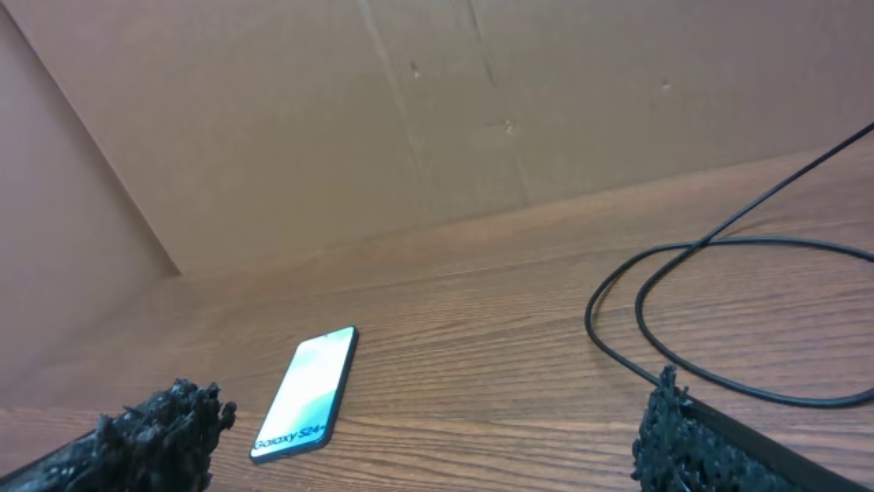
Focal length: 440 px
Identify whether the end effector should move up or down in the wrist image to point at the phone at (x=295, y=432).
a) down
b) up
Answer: a
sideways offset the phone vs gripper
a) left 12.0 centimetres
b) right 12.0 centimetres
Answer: a
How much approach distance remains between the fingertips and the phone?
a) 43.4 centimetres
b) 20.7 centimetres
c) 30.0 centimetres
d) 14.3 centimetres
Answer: b
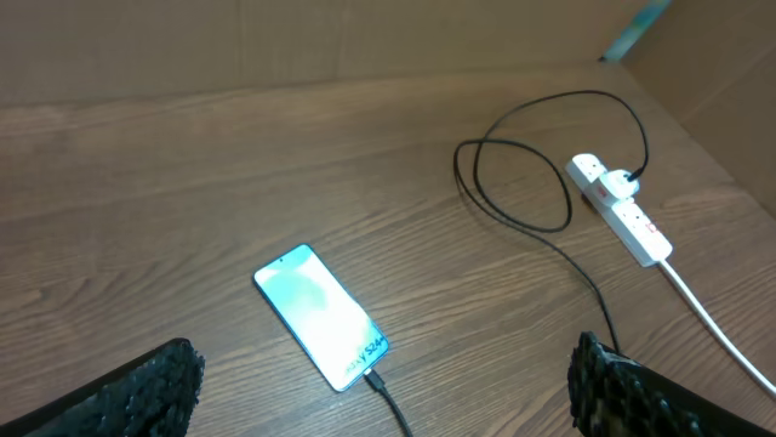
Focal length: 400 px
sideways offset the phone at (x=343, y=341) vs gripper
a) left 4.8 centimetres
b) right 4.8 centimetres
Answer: a
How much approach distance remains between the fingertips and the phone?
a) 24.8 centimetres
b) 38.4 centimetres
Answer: a
